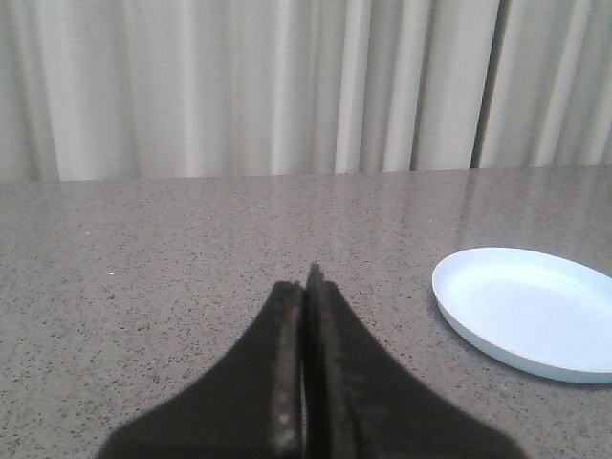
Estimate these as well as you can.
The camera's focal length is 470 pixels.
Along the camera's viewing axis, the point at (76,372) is 13.4 in out.
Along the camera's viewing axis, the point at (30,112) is 26.0 in out.
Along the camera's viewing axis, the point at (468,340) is 15.0 in out.
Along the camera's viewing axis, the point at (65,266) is 18.7 in out.
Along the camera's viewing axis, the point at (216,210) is 24.3 in out.
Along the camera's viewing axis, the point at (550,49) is 30.4 in out.
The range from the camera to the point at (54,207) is 24.1 in.
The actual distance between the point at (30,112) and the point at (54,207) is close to 6.0 in.
